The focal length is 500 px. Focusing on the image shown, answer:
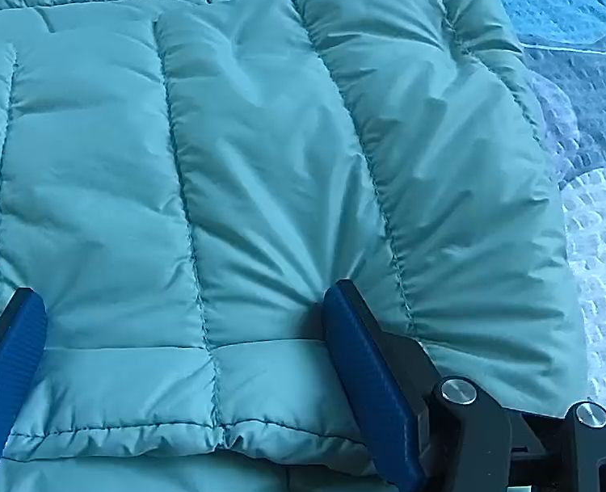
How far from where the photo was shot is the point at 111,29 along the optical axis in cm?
15.9

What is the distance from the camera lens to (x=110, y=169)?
0.125 meters

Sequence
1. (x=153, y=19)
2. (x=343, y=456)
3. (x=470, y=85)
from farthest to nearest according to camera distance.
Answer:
(x=153, y=19)
(x=470, y=85)
(x=343, y=456)

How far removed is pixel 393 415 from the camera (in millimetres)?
81

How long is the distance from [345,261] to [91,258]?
60mm

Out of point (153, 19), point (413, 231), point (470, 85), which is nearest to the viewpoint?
point (413, 231)

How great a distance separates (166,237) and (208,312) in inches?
0.89

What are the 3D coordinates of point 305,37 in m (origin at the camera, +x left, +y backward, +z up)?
(-0.003, -0.156, 0.069)

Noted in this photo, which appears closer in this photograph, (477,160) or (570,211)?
(477,160)

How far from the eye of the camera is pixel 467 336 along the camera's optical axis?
0.106 meters

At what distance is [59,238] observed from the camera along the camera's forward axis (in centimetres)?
11.2

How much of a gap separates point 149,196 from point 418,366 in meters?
0.077

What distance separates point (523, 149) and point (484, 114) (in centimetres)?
1.5

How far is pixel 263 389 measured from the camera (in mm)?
97

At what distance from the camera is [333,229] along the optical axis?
0.120 m

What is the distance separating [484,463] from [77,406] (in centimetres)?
7.4

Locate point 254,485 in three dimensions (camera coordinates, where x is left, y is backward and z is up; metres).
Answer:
(0.007, -0.087, -0.046)

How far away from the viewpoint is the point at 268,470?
0.090m

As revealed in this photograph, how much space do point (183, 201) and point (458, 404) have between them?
81mm

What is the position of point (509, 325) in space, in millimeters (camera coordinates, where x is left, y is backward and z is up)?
(-48, -106, -19)

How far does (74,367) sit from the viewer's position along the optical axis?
94 mm

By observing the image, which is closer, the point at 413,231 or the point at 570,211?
the point at 413,231

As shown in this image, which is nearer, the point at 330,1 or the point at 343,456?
the point at 343,456
